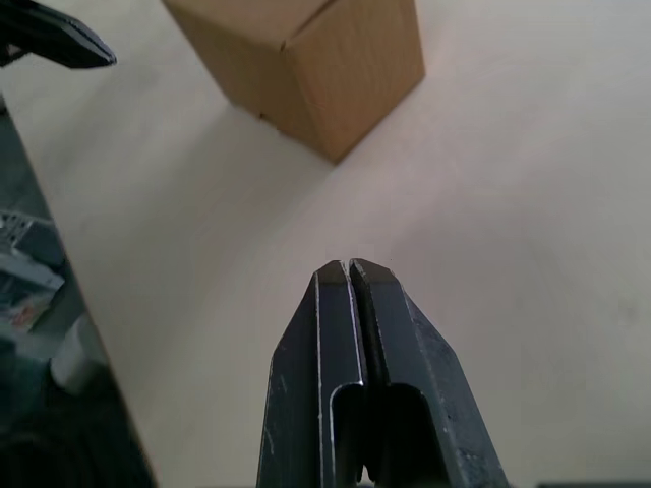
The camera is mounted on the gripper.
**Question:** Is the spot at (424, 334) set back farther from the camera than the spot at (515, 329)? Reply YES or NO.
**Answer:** NO.

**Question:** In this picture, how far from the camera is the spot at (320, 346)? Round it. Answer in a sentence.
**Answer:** I'd estimate 7 cm.

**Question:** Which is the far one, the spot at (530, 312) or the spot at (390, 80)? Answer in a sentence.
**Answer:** The spot at (390, 80) is deeper.

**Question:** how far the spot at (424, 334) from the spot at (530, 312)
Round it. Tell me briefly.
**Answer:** Approximately 7 cm.

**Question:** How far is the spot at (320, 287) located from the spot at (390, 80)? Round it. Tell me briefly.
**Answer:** Just about 14 cm.

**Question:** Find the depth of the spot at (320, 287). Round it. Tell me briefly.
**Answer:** Roughly 8 cm from the viewpoint.

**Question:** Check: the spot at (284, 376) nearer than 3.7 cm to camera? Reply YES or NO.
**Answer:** NO.

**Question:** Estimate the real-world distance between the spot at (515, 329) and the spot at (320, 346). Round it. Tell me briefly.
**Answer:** roughly 8 cm

